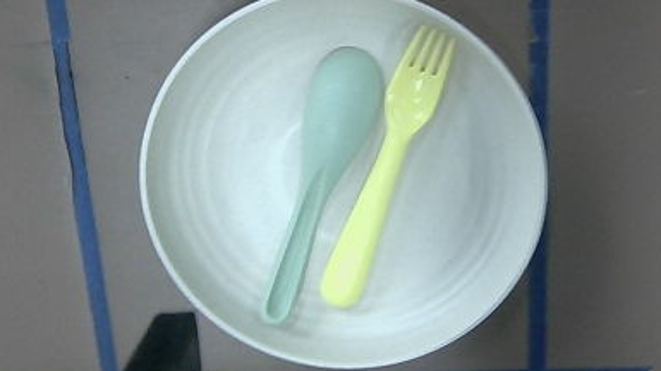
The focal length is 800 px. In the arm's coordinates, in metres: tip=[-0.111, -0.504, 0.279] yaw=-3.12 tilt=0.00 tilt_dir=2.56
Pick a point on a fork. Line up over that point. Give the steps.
Fork: at (419, 79)
Spot straight below the gripper: (414, 107)
Offset right in the picture: about 0.002 m
Offset up in the picture: about 0.014 m
Picture right, in the arm's axes = (cos(yaw), sin(yaw)) = (cos(-3.12), sin(-3.12)) = (-1.000, -0.022)
Picture up, in the arm's axes = (-sin(yaw), cos(yaw)) = (0.022, -1.000)
Move = offset right * picture right + offset up * picture up = 0.002 * (-1.000, -0.022) + 0.014 * (0.022, -1.000) = (-0.002, -0.014) m
Goal = tip + move = (-0.111, -0.504) + (-0.002, -0.014) = (-0.113, -0.518) m
Distance to move = sqrt((-0.002)^2 + (-0.014)^2) = 0.014 m
Lined up already (within 0.02 m)? 0.014 < 0.02, so yes
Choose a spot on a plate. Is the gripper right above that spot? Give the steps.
Plate: at (220, 160)
Spot straight below the gripper: (414, 107)
Offset right in the picture: about -0.102 m
Offset up in the picture: about -0.030 m
Picture right, in the arm's axes = (cos(yaw), sin(yaw)) = (cos(-3.12), sin(-3.12)) = (-1.000, -0.022)
Picture up, in the arm's axes = (-sin(yaw), cos(yaw)) = (0.022, -1.000)
Move = offset right * picture right + offset up * picture up = -0.102 * (-1.000, -0.022) + (-0.030) * (0.022, -1.000) = (0.101, 0.032) m
Goal = tip + move = (-0.111, -0.504) + (0.101, 0.032) = (-0.010, -0.472) m
Distance to move = sqrt(0.101^2 + 0.032^2) = 0.106 m
Lined up (within 0.02 m)? 0.106 >= 0.02, so no
